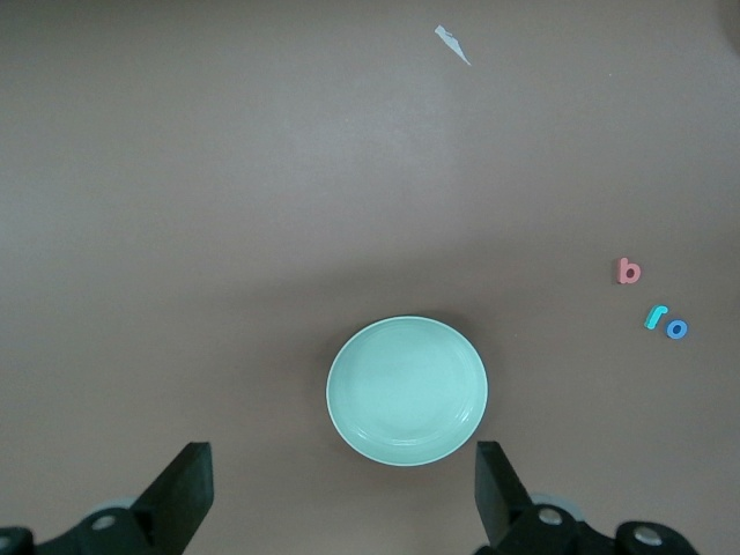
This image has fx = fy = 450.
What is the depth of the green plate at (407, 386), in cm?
56.5
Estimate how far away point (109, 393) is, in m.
0.57
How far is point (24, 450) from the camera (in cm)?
58.3
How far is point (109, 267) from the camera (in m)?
0.54
